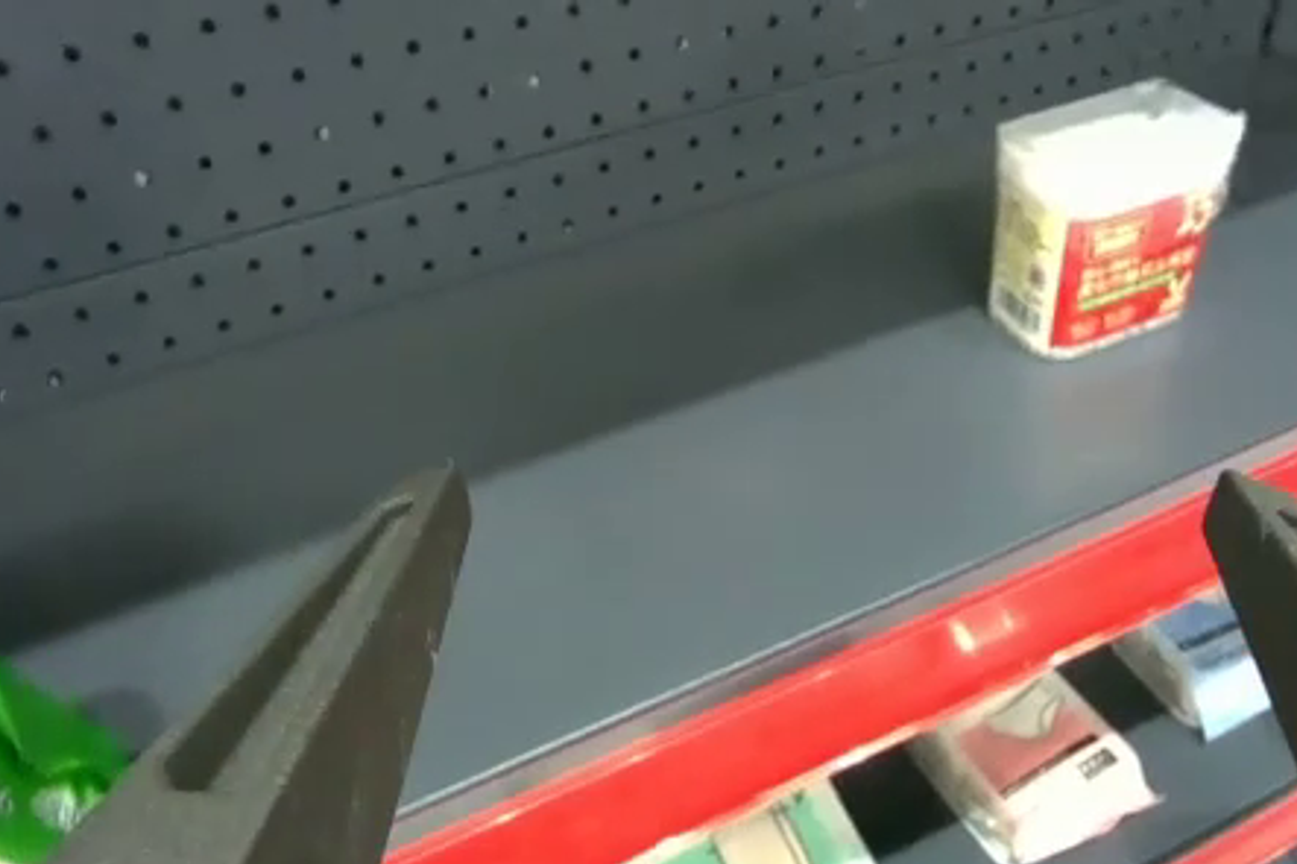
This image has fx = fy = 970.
is the standing box at (1114, 218) thinner than 4 centimetres across Answer: no
Give the depth of the standing box at (1114, 218) relative to the camera. (Unit: cm) Roughly is fine. Write numbers in words. Answer: thirty-four centimetres
